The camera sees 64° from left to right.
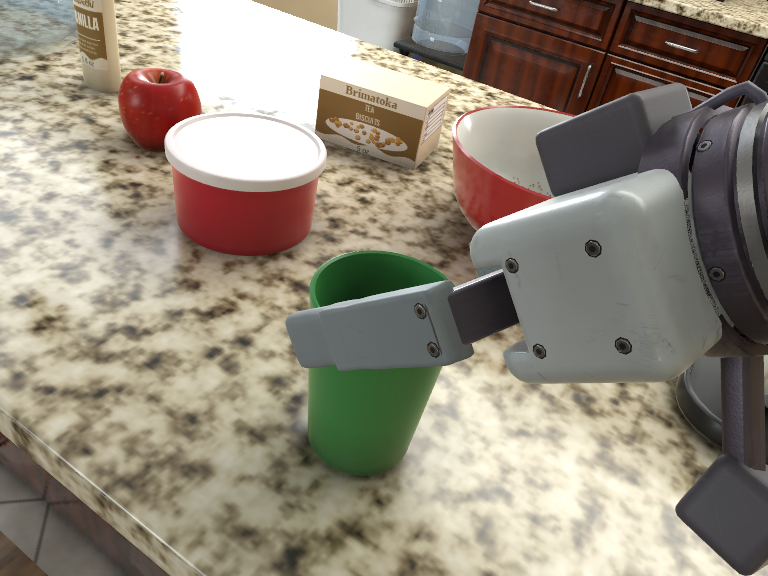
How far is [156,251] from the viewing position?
1.547 feet

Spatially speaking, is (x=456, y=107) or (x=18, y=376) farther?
(x=456, y=107)

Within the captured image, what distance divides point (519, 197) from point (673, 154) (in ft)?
1.011

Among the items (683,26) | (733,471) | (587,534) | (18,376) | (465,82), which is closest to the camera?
(733,471)

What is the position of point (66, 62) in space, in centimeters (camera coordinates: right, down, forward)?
(-37.9, -26.9, 73.7)

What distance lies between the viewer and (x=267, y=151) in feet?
1.585

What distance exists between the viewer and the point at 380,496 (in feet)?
1.089

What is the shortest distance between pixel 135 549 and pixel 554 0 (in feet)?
6.661

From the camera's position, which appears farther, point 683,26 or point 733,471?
point 683,26

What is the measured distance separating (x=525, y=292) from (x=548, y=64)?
7.422 feet

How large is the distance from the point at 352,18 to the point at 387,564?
2880mm

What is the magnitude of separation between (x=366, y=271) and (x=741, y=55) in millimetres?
2027

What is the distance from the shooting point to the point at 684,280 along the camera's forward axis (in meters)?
0.144

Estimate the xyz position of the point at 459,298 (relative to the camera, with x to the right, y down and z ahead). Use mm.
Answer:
(22, 3, 180)

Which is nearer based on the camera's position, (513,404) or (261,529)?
(261,529)

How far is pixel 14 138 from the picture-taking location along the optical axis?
573 mm

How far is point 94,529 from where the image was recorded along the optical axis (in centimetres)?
117.1

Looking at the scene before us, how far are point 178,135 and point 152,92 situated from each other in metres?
0.111

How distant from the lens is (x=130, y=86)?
1.847ft

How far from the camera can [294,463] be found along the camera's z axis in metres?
0.340

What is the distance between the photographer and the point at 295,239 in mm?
501

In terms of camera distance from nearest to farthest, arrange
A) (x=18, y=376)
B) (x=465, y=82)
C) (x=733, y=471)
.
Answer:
(x=733, y=471) → (x=18, y=376) → (x=465, y=82)

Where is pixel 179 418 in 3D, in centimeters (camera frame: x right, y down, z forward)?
(-11.6, 7.4, 35.1)
